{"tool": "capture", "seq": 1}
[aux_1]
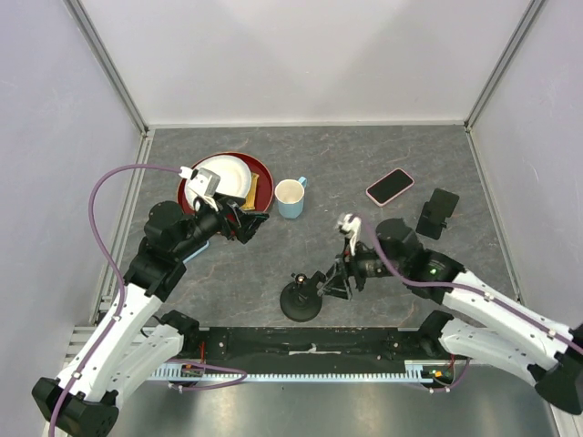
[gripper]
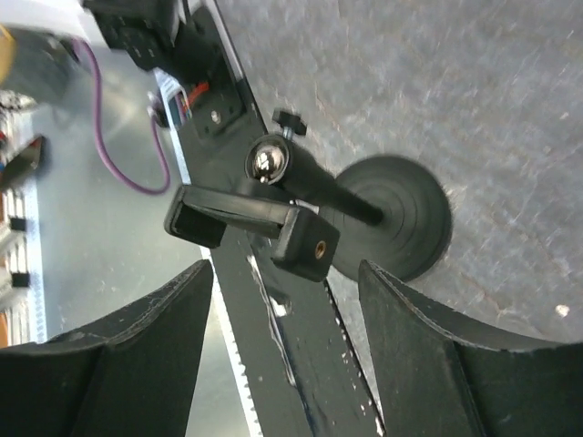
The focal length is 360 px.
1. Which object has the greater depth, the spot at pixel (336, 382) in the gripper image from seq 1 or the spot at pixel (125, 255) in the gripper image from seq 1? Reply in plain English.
Given the spot at pixel (336, 382) in the gripper image from seq 1 and the spot at pixel (125, 255) in the gripper image from seq 1, the farther one from the lens is the spot at pixel (125, 255) in the gripper image from seq 1.
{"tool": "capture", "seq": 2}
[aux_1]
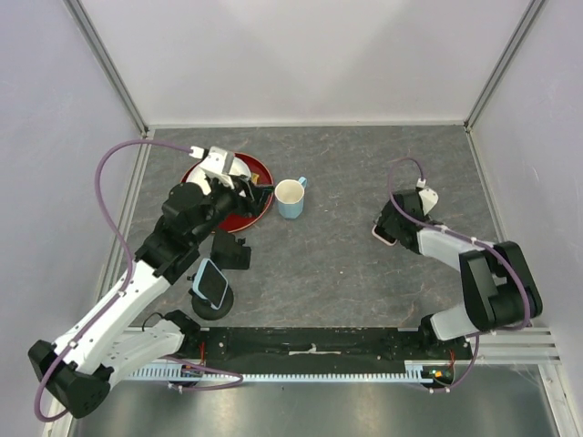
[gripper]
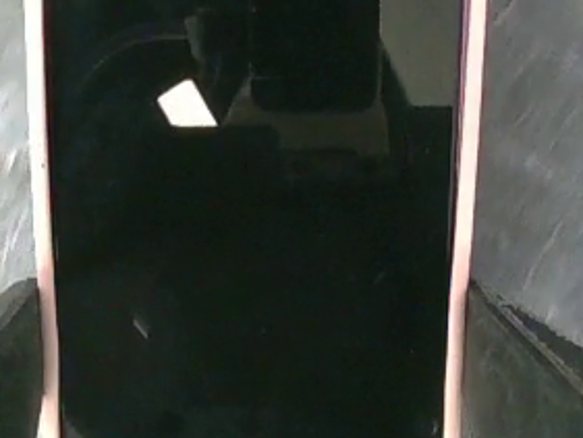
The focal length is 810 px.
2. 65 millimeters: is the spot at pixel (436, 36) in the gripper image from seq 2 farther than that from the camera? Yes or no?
Yes.
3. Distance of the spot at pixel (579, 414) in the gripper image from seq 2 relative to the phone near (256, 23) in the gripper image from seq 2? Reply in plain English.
Between the phone near (256, 23) in the gripper image from seq 2 and the spot at pixel (579, 414) in the gripper image from seq 2, the distance is 75 millimeters.
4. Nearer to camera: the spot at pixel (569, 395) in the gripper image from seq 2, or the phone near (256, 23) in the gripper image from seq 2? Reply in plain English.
Between the spot at pixel (569, 395) in the gripper image from seq 2 and the phone near (256, 23) in the gripper image from seq 2, the lens is nearest to the spot at pixel (569, 395) in the gripper image from seq 2.
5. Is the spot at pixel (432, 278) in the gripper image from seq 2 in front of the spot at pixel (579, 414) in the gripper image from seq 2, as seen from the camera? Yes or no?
No.
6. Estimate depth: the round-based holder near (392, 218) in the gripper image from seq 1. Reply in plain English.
The distance between the lens and the round-based holder near (392, 218) in the gripper image from seq 1 is 290 millimeters.
